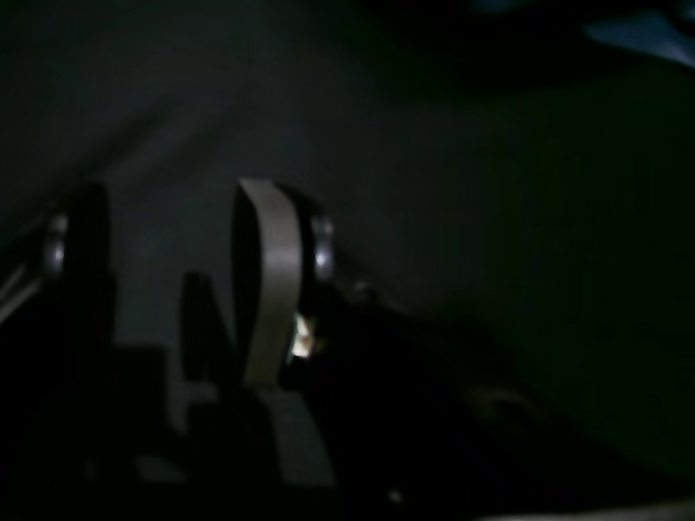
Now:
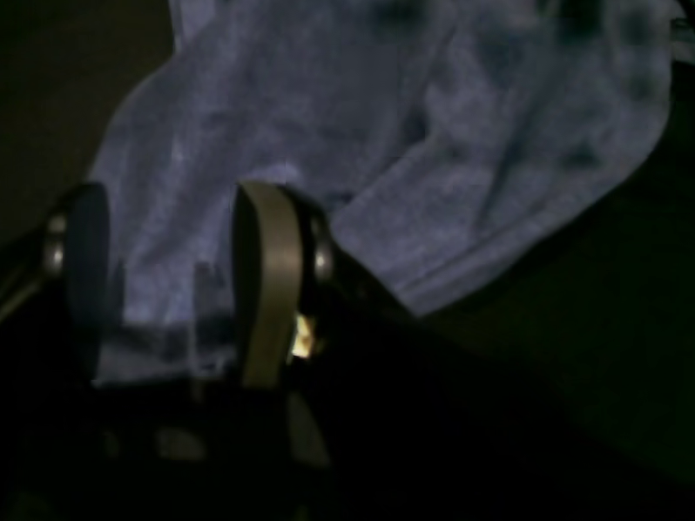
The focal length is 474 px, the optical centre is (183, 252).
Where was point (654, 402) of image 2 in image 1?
[599, 349]
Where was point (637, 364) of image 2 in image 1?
[585, 315]
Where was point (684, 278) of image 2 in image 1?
[630, 240]
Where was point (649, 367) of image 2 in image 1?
[595, 318]
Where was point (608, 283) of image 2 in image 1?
[560, 243]
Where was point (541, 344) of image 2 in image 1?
[498, 296]
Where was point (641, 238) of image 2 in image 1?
[591, 204]
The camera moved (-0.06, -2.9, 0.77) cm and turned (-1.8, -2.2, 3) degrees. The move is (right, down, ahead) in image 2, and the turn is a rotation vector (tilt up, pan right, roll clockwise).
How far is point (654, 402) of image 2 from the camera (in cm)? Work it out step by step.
In image 1: (599, 349)
Lens distortion: too large to triangulate
Depth ~ 15.9 cm
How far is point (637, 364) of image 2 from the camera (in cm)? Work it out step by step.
In image 1: (585, 315)
Lens distortion: too large to triangulate
Depth ~ 16.4 cm
